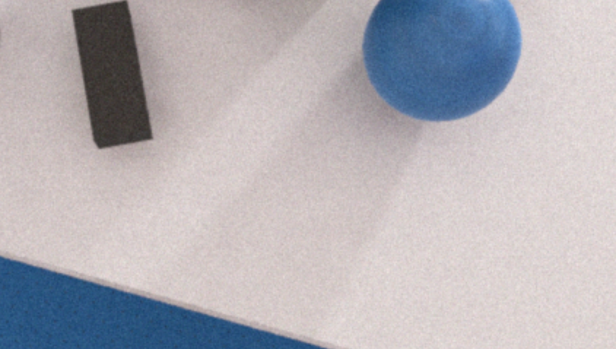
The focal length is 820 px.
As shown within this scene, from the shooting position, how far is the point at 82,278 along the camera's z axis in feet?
1.856

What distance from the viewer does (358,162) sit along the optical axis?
1.293 ft

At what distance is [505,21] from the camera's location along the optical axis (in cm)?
34.9

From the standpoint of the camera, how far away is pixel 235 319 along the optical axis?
1.883 feet

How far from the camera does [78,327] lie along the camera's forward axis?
0.567 metres

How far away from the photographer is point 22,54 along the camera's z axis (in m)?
0.384

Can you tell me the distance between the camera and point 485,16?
34.3cm

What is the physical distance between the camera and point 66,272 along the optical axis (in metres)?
0.565

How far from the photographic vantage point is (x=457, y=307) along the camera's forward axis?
387 millimetres
